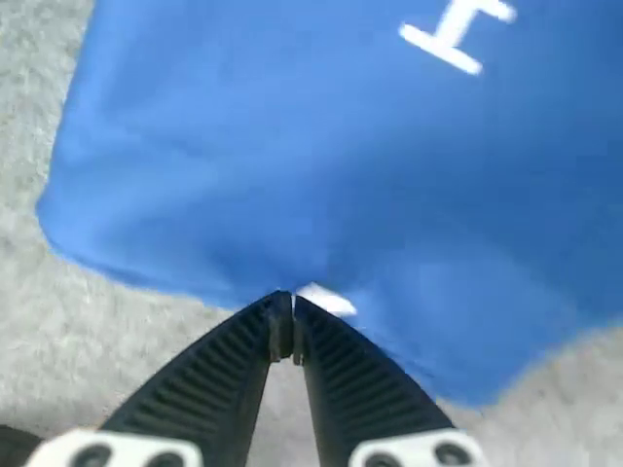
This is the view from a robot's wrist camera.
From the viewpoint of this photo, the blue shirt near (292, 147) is 5.6in away.
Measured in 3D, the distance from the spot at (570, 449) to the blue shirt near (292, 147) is 7.9in.
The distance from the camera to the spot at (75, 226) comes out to 6.2in.
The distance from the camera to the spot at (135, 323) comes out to 7.5in.
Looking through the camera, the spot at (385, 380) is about 3.7in away.
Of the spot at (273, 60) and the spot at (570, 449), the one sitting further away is the spot at (570, 449).
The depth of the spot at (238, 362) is 4.0in.
